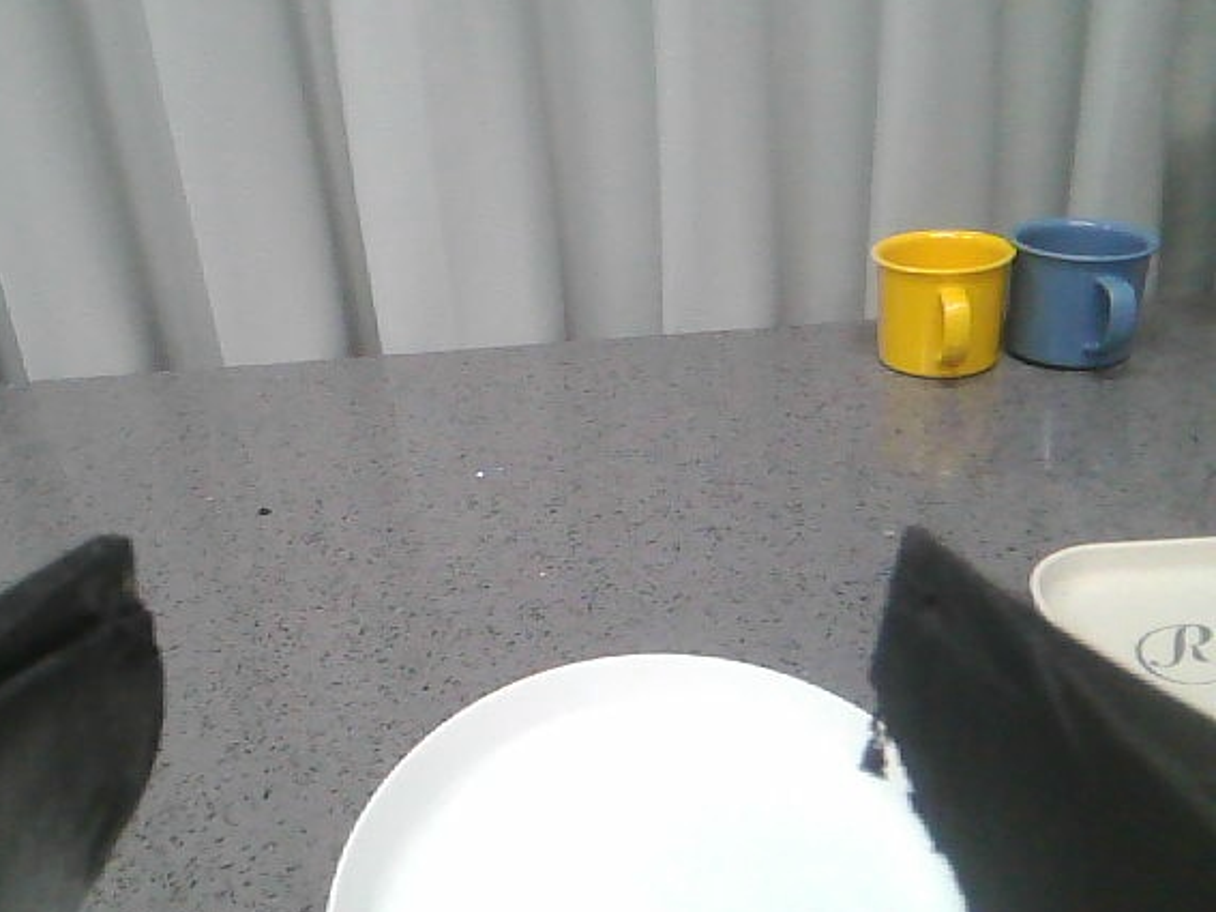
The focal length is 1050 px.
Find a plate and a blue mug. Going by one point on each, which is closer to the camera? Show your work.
Plate: pixel (623, 797), depth ≈ 34.8 cm
Blue mug: pixel (1079, 271), depth ≈ 57.3 cm
Depths: 34.8 < 57.3
Closer: plate
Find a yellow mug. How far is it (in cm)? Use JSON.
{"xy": [942, 277], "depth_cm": 57.7}
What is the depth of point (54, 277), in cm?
72.6
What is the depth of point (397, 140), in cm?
67.9
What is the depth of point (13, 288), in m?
0.73
